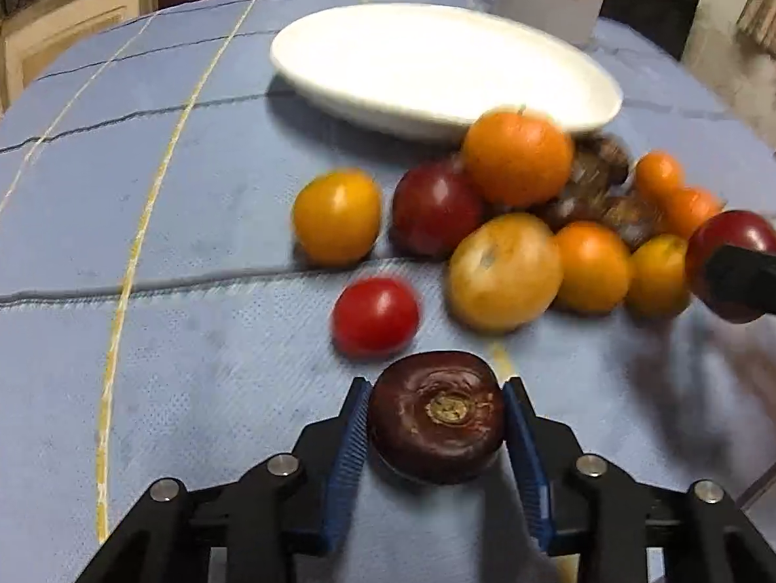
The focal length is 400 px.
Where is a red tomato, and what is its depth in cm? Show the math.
Position in the image: (377, 309)
Opposite edges: (331, 320), (419, 312)
Apparent span = sqrt((419 - 331)^2 + (320 - 312)^2) = 88 px
Actual span ≈ 3.0 cm
Distance = focal length * actual span / apparent span = 400 * 3.0 / 88 = 13.6 cm
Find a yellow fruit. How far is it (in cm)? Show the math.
Position in the image: (505, 271)
Opposite edges: (448, 301), (557, 247)
Apparent span = sqrt((557 - 448)^2 + (301 - 247)^2) = 122 px
Actual span ≈ 4.5 cm
Distance = focal length * actual span / apparent span = 400 * 4.5 / 122 = 14.8 cm
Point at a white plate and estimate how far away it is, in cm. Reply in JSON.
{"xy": [406, 69], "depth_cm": 28.7}
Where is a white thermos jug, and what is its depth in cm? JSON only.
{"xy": [566, 4], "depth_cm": 38.1}
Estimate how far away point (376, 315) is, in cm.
13.0
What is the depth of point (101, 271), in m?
0.144
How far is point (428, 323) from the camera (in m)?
0.158
